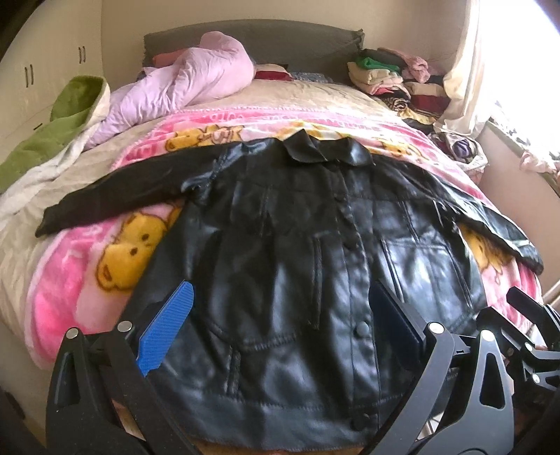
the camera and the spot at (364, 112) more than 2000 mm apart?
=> no
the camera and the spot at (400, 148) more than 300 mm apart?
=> yes
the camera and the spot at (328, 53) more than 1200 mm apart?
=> yes
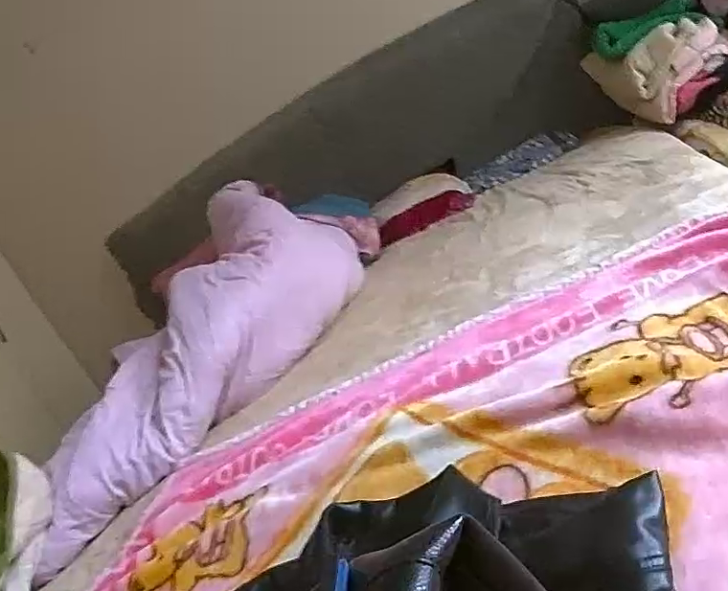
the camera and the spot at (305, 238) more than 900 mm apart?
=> yes
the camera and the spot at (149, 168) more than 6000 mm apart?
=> no
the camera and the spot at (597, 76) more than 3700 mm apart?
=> no
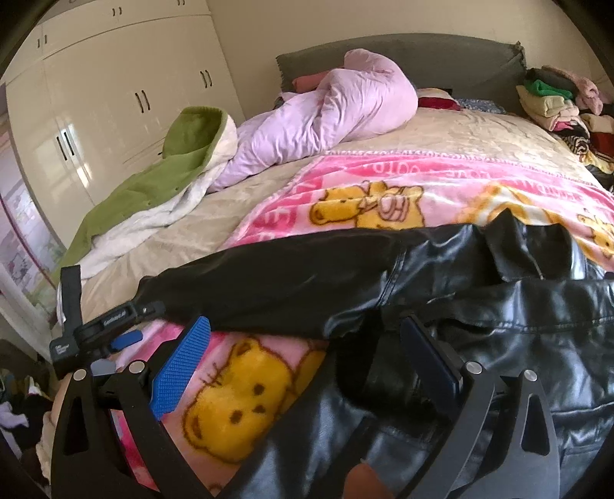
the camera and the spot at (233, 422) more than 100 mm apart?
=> yes
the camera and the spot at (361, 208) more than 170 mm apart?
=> yes
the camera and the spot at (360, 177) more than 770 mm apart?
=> no
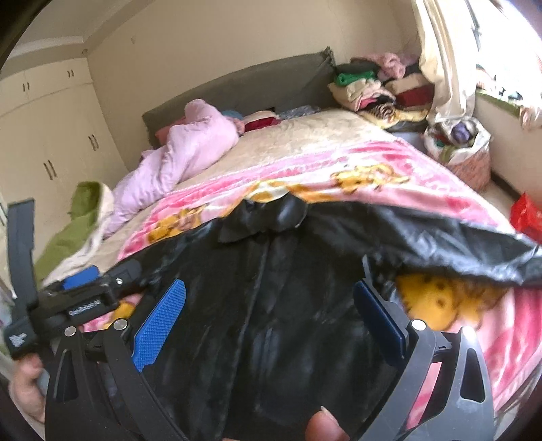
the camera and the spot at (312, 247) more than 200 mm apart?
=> yes
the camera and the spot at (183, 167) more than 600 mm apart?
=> yes
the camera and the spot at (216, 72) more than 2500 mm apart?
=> no
